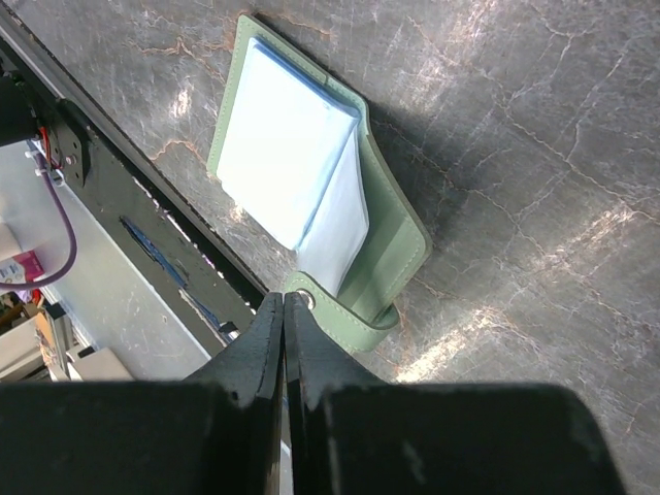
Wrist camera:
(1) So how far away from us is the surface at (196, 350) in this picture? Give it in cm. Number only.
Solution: 43.9
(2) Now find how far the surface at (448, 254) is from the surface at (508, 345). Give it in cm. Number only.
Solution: 5.0
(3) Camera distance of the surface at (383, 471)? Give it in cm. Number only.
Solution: 3.0
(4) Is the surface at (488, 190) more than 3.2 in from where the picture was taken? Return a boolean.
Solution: True
